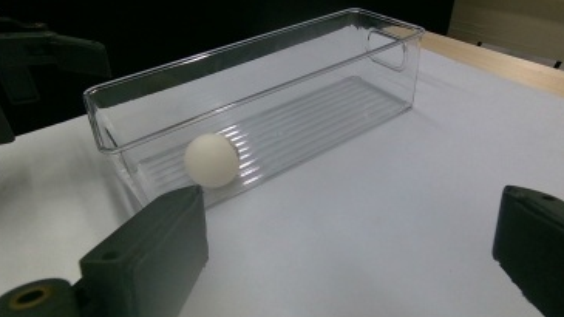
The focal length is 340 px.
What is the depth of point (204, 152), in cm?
22.1
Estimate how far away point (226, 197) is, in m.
0.25
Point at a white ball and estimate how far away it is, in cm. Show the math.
Location: (212, 160)
Edge pixels: (184, 161), (238, 161)
Span in pixels = 238 - 184 = 54 px
Actual span ≈ 3.8 cm
Depth = focal length · actual span / span in pixels = 340 · 3.8 / 54 = 23.9 cm
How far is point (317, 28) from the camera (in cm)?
32.6
